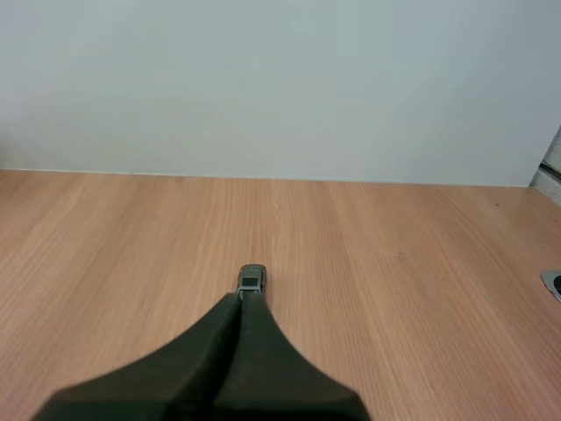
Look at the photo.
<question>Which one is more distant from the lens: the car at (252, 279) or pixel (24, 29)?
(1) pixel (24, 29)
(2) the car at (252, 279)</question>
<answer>(1) pixel (24, 29)</answer>
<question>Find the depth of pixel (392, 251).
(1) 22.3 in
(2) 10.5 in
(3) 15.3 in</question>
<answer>(3) 15.3 in</answer>
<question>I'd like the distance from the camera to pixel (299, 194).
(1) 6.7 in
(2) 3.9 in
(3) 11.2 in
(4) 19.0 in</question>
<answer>(4) 19.0 in</answer>
